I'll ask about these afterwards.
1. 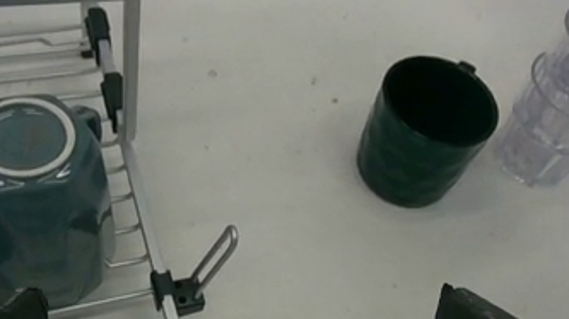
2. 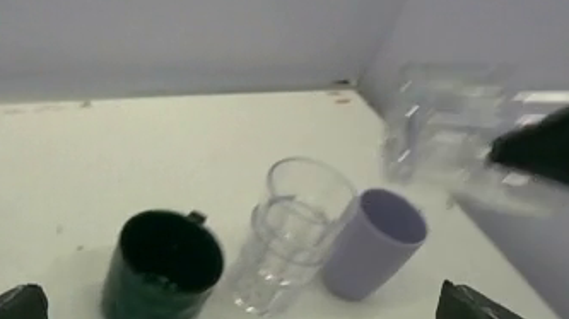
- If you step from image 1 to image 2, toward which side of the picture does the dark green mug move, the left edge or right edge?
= left edge
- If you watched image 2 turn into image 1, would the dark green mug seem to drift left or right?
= right
